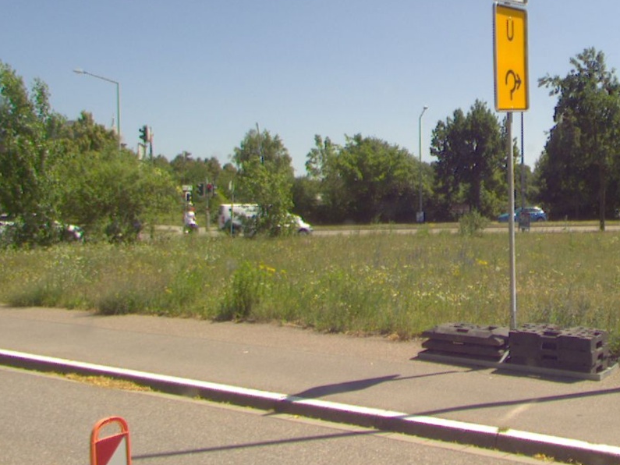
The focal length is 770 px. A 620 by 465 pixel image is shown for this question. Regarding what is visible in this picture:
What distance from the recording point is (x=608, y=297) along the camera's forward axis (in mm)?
10506

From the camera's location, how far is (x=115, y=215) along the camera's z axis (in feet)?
94.6

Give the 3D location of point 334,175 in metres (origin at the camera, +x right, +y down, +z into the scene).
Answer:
(2.32, -5.00, 70.39)

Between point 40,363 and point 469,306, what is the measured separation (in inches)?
184

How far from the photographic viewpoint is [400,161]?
224 ft

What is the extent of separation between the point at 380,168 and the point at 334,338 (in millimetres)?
59239

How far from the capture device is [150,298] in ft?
38.1

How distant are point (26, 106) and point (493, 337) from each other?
75.0 feet

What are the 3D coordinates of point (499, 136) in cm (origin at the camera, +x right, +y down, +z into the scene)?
(1745, -850, 6880)

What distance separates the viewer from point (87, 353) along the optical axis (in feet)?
28.5

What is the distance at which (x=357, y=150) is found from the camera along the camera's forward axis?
2729 inches

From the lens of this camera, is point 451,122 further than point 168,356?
Yes

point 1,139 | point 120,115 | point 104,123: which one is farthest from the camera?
point 104,123

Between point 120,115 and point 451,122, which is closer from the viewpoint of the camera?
point 120,115

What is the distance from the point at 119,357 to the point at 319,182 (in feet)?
212

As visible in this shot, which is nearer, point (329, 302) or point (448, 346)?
point (448, 346)

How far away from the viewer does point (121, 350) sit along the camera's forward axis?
8.72 metres

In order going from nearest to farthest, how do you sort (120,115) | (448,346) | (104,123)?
(448,346)
(120,115)
(104,123)

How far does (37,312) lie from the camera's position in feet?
39.5

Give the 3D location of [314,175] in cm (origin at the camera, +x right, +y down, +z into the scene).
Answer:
(60, -504, 7107)

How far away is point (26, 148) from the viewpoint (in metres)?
27.7

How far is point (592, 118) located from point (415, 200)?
33.3 m

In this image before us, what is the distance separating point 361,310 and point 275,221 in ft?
79.7
